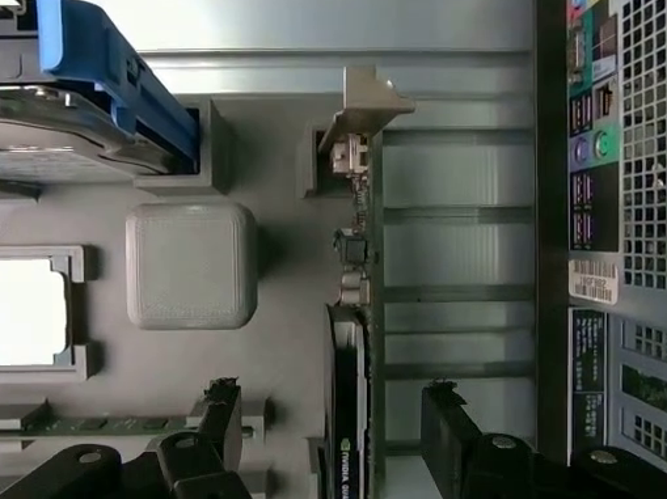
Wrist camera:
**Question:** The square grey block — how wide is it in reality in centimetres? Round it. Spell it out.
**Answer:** three centimetres

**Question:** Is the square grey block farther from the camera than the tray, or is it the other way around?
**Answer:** the tray

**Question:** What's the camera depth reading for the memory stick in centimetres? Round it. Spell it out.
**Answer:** twenty-five centimetres

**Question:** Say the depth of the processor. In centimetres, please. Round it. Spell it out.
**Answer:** twenty-four centimetres

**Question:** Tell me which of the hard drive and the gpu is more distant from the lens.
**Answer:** the gpu

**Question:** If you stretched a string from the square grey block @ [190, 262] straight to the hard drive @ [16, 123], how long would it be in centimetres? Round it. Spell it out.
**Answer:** five centimetres

